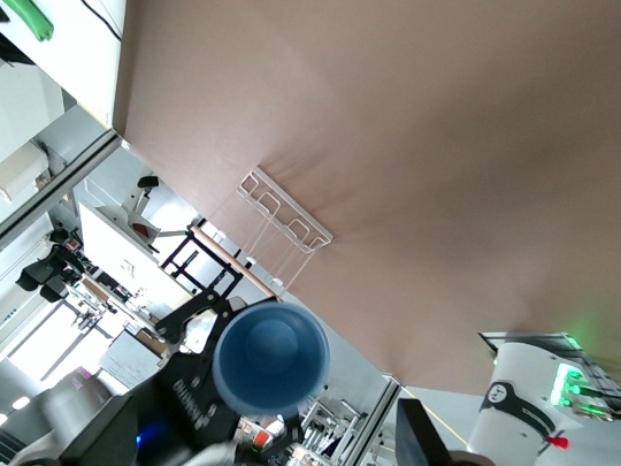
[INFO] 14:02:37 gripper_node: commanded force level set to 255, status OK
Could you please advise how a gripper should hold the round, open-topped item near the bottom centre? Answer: Gently, by its rim or sides
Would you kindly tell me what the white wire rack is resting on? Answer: The brown tabletop
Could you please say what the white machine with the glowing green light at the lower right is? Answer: A robot arm
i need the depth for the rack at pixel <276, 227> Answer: 1093 millimetres
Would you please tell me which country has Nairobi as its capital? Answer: Nairobi is the capital of Kenya.
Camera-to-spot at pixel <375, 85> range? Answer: 606 millimetres
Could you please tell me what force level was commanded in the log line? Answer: 255
